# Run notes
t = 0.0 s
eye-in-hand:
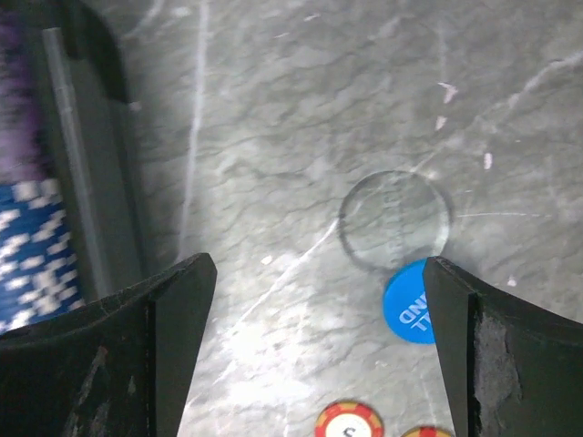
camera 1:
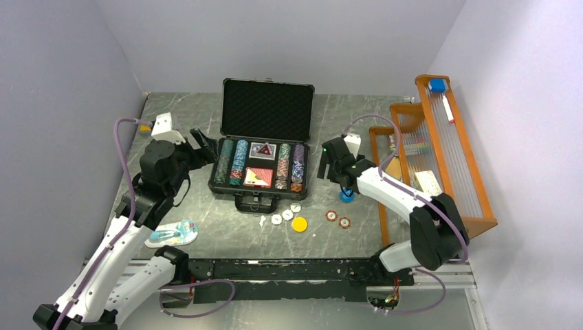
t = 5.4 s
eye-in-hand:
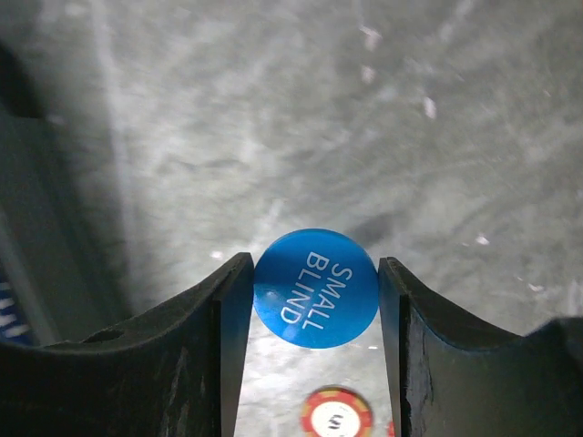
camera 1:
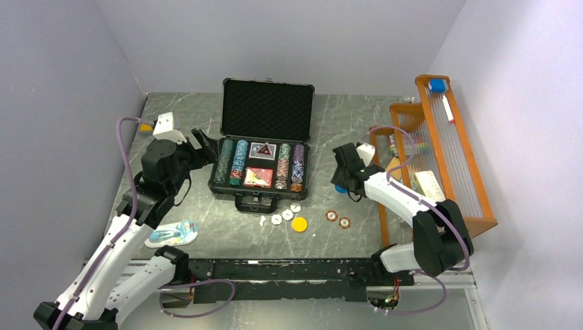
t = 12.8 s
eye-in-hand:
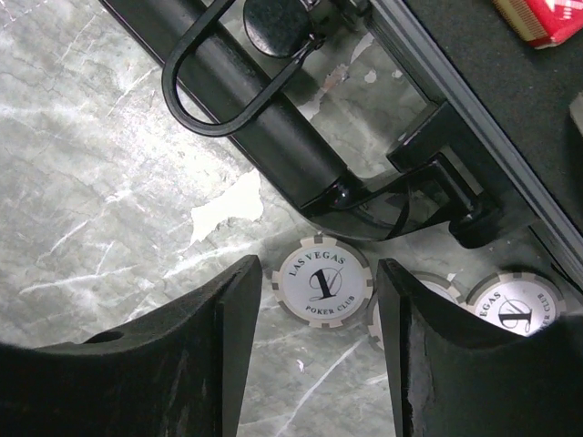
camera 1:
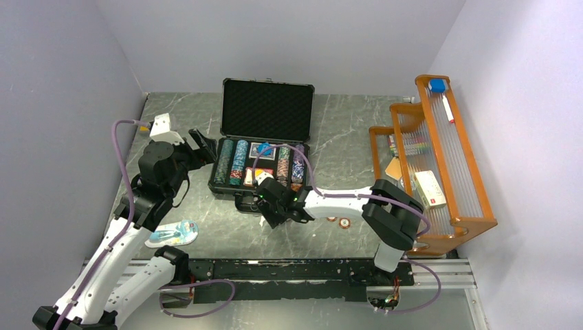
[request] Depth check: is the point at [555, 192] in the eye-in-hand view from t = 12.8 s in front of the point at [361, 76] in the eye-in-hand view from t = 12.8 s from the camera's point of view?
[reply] yes
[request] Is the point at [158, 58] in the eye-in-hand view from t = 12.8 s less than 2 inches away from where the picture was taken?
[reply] no
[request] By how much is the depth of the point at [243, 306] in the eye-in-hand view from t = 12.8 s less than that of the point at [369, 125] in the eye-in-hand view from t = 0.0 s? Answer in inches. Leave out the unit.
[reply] 3
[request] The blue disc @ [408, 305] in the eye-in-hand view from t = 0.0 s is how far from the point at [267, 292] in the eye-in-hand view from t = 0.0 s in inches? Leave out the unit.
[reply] 3
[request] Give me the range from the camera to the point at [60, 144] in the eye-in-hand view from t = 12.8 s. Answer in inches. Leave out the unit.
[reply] 6
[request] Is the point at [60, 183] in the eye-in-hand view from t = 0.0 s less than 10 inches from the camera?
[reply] yes
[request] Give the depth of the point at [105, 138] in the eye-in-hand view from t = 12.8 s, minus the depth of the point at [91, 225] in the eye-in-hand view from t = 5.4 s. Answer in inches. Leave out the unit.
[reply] -3
